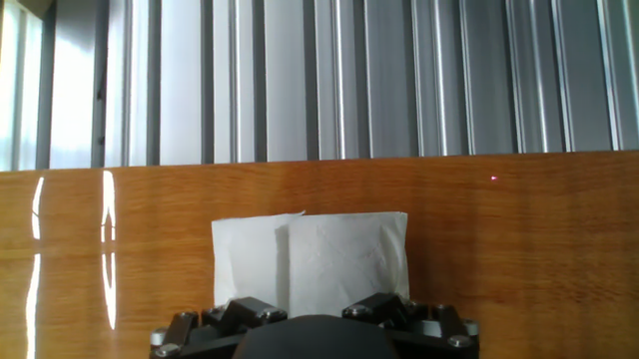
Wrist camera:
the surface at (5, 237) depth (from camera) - 12.7 in
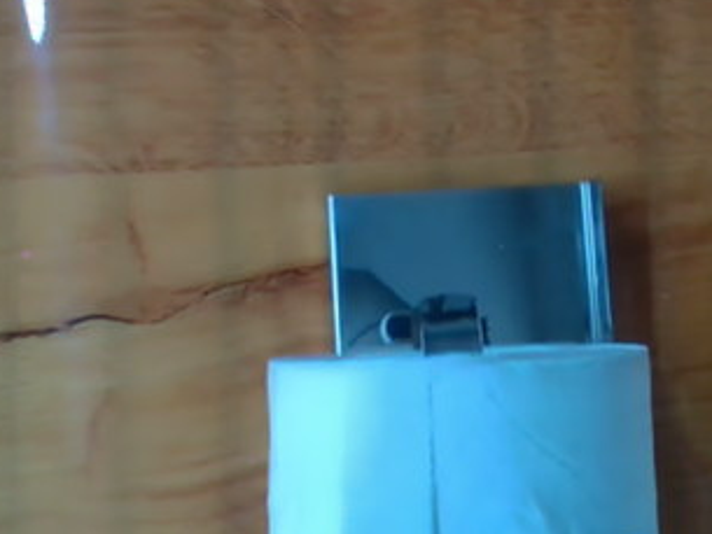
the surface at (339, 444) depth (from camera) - 11.0 in
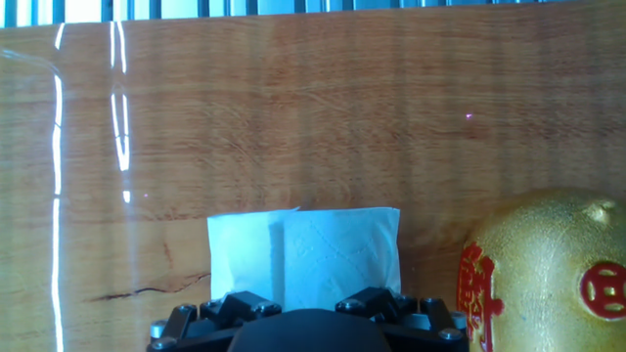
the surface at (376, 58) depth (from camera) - 14.3 in
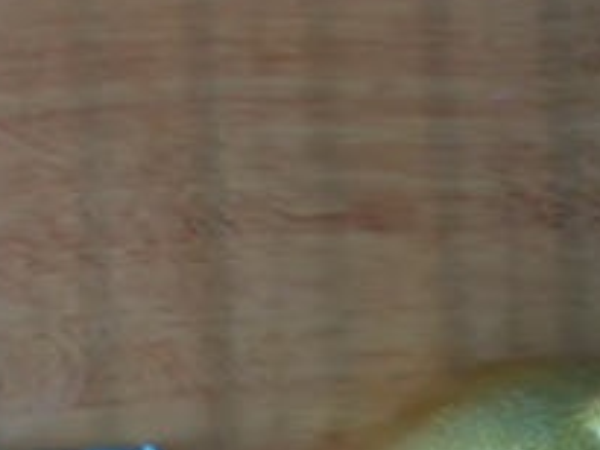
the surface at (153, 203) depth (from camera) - 17.2 in
